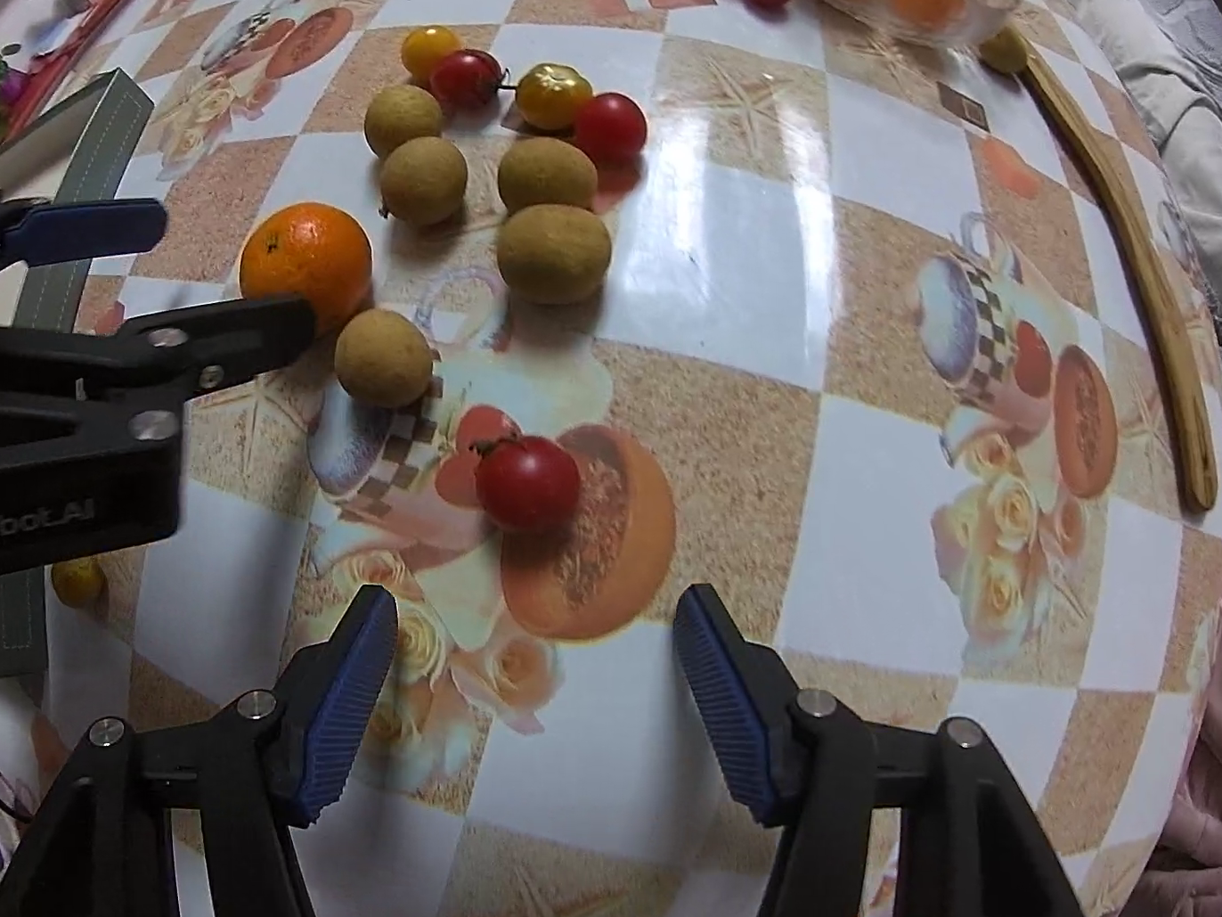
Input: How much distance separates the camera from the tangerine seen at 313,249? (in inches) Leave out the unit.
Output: 4.9
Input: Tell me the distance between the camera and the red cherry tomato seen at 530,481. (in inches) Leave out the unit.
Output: 4.7
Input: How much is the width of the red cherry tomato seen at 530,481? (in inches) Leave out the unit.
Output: 0.9
